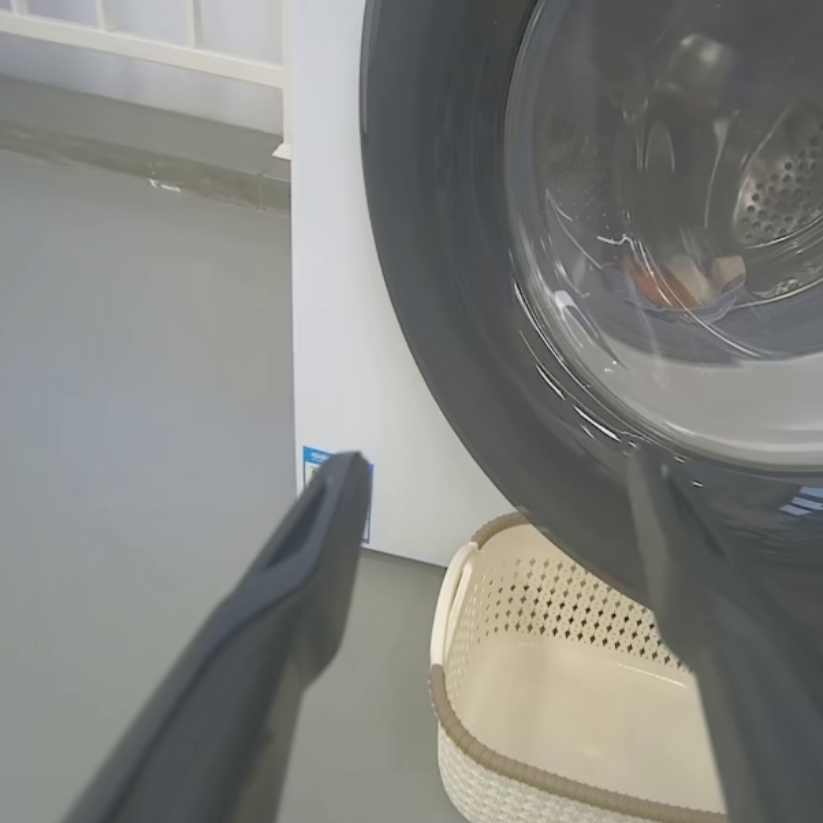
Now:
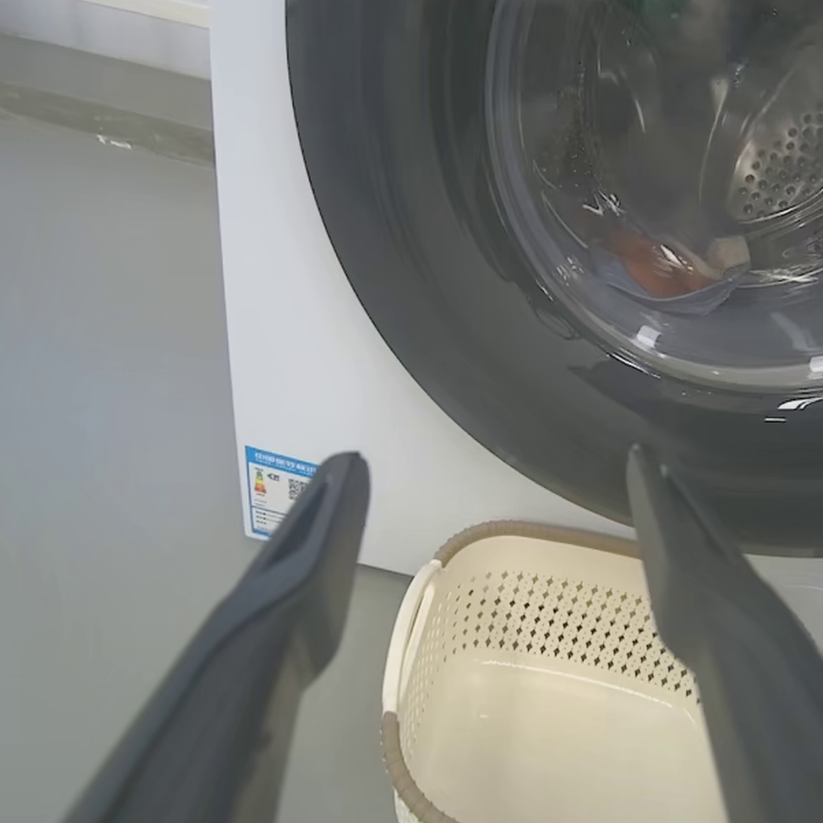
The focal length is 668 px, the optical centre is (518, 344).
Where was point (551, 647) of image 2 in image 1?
[575, 632]
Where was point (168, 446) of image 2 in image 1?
[227, 454]
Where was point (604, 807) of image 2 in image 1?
[627, 770]
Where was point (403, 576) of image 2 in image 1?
[440, 569]
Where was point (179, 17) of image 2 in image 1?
[224, 71]
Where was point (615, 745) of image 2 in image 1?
[636, 718]
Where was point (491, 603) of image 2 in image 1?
[520, 589]
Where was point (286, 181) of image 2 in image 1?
[350, 212]
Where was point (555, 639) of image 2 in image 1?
[578, 624]
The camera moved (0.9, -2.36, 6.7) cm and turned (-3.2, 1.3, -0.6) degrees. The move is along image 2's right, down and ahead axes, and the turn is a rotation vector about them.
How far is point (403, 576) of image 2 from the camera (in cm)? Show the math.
Match in image 1: (440, 569)
Lens distortion: small
Corrected for the turn = (440, 569) rotated by (3.2, -1.3, 0.6) degrees = (424, 528)
Disparity in y = 528 − 576 = -48 px
Pixels from centre = 528 − 344 = 184 px
Depth = (focal length × move down − pixels from centre × move ahead) ÷ disparity = (668 × (-2.36) − 184 × 6.7) ÷ (-48) = (-1576.48 − 1232.8) ÷ (-48) = -2809.28 ÷ (-48) = 58.5 cm
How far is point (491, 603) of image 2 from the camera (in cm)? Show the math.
Match in image 1: (520, 589)
Lens distortion: small
Corrected for the turn = (520, 589) rotated by (3.2, -1.3, 0.6) degrees = (503, 547)
Disparity in y = 547 − 603 = -56 px
Pixels from centre = 547 − 344 = 203 px
Depth = (focal length × move down − pixels from centre × move ahead) ÷ disparity = (668 × (-2.36) − 203 × 6.7) ÷ (-56) = (-1576.48 − 1360.1) ÷ (-56) = -2936.58 ÷ (-56) = 52.4 cm
